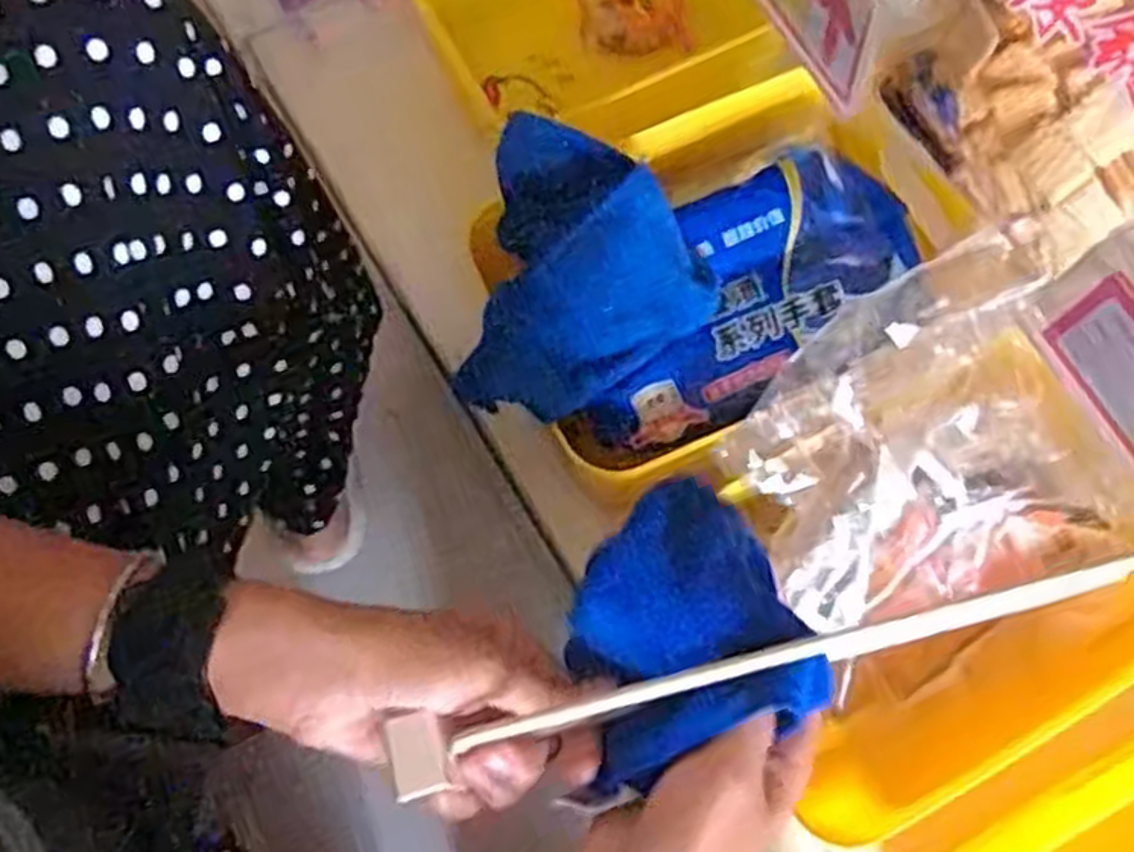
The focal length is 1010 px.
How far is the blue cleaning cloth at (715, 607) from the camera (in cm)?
36.7
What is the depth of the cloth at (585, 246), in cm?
60.0
